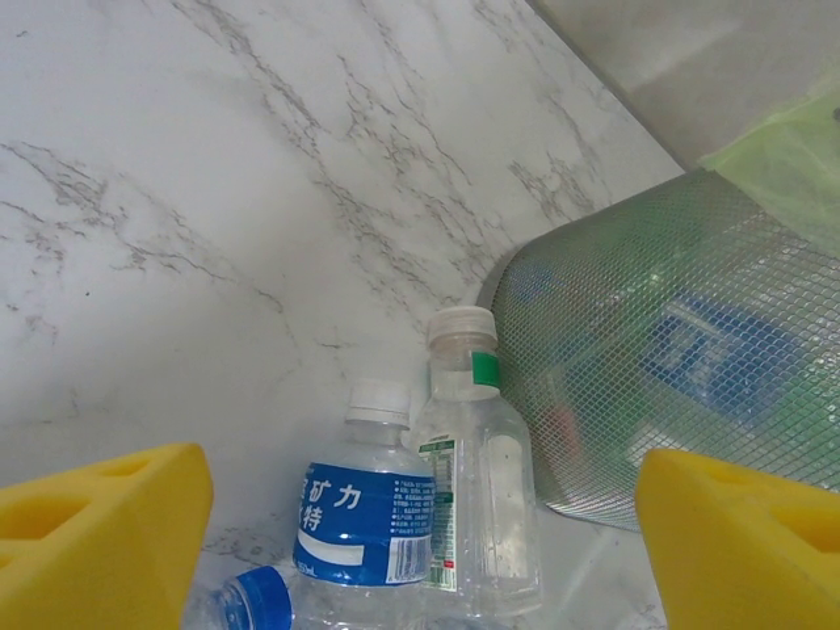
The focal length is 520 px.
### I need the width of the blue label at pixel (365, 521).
0.058 meters.

